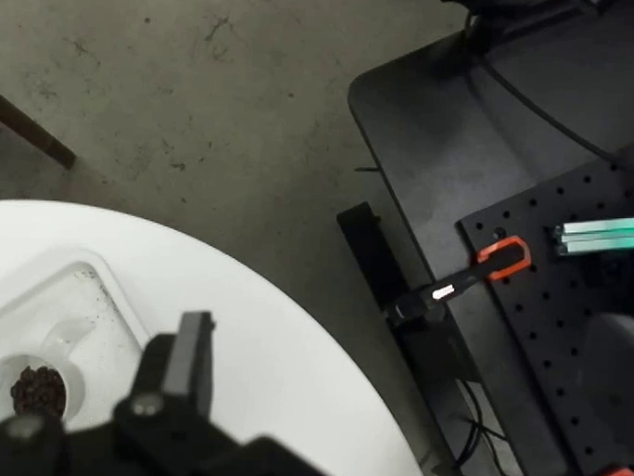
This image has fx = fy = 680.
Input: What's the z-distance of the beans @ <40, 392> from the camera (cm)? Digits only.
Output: 65
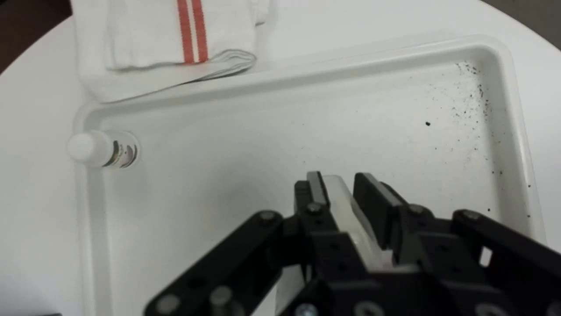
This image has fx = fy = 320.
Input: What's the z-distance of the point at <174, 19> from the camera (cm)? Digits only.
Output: 35
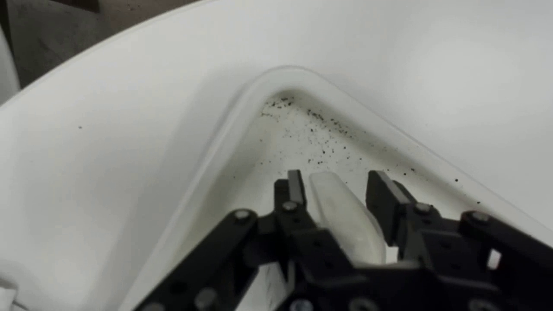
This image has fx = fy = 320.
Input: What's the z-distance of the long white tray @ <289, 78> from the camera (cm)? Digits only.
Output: 18
